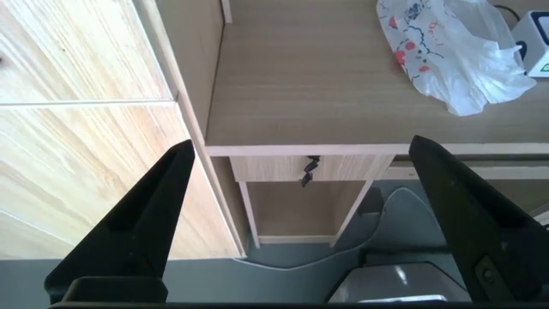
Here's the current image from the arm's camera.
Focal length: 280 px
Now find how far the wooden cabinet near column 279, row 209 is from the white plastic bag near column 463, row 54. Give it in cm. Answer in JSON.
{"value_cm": 74.4}
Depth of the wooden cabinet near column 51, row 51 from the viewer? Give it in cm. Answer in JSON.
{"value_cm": 27.5}
